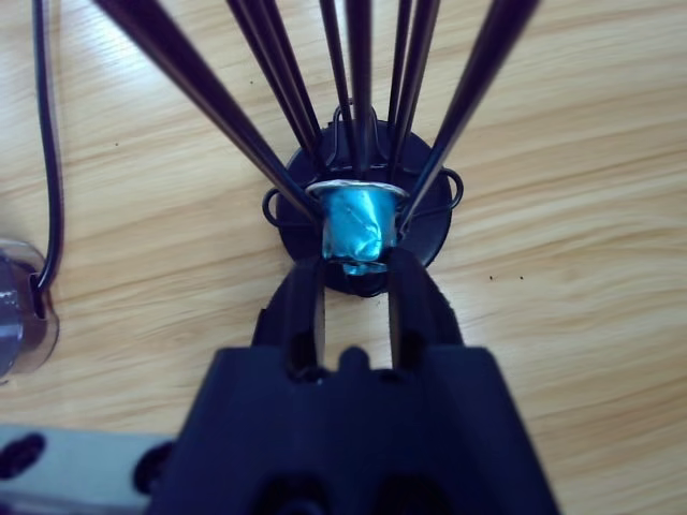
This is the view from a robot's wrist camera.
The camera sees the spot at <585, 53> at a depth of 8.3 inches.
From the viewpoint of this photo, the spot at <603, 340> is 7.9 inches away.
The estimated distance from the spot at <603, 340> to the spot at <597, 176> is 4.2 inches.
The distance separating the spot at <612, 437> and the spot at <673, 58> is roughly 10.2 inches.
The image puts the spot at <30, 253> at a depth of 8.3 inches.
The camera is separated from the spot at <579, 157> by 8.1 inches.
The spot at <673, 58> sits 8.2 inches from the camera.
